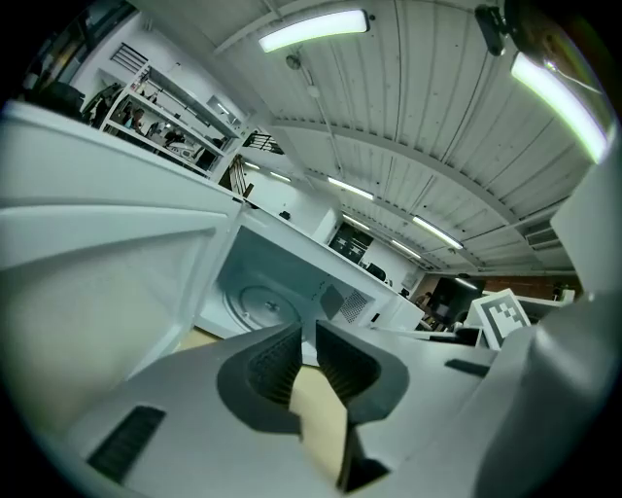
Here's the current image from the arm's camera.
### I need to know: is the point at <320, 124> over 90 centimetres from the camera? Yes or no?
Yes.

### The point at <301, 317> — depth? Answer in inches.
15.8 inches.

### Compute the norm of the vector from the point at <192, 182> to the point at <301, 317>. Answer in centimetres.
41.1 centimetres.

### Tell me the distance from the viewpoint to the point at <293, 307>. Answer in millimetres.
427 millimetres.

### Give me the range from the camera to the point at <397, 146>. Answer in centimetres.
170.9 centimetres.

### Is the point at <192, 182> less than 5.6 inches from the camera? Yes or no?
Yes.

